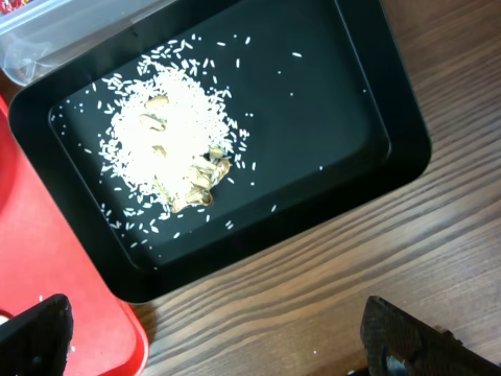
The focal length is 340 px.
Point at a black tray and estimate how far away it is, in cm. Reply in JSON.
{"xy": [338, 142], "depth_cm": 27.9}
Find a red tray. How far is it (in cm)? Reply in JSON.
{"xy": [18, 261], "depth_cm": 30.7}
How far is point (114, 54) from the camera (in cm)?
24.9
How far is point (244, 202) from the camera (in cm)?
29.1
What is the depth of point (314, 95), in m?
0.27
